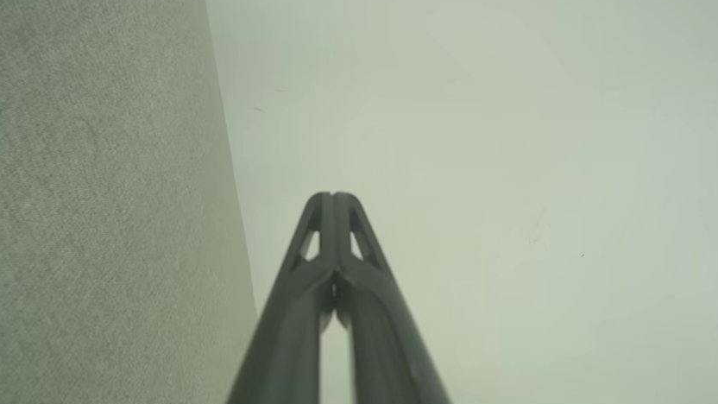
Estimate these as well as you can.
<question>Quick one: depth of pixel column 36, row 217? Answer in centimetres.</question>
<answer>Close to 15.7 centimetres.</answer>
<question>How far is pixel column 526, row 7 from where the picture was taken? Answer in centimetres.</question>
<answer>52.3 centimetres from the camera.</answer>
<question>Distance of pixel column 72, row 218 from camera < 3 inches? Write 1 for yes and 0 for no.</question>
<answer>0</answer>
